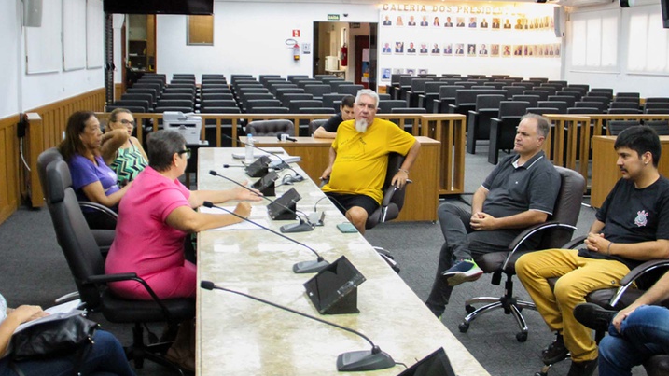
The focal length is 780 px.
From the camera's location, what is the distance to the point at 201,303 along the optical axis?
249cm

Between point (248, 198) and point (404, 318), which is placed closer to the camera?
point (404, 318)

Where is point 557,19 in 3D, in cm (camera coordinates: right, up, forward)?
(598, 453, 2088)

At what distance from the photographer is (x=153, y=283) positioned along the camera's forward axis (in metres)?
3.35

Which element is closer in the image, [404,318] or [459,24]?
[404,318]

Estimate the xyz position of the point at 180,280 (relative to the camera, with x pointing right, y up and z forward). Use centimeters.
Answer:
(-67, -40, 340)

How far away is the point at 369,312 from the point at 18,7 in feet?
22.9

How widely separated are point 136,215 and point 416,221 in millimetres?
4319

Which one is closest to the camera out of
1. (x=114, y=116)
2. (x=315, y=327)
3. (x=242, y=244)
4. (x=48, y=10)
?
(x=315, y=327)

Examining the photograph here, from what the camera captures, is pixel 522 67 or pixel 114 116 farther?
pixel 522 67

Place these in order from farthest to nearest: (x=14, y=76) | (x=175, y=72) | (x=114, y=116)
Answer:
(x=175, y=72)
(x=14, y=76)
(x=114, y=116)

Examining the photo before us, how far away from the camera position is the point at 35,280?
5.25 meters

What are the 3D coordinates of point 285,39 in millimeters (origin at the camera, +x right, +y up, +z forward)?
(-1376, 4209, 22181)

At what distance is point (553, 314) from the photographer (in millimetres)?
3758

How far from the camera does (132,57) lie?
22620mm

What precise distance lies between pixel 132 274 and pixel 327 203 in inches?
51.0

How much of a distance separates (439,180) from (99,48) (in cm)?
1090

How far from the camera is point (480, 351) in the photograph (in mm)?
4108

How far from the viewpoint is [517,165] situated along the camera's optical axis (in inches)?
177

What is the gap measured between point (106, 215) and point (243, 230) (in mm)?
1336

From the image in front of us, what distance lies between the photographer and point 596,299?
3511 mm

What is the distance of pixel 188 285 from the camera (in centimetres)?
342

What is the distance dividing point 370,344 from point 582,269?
6.18 feet
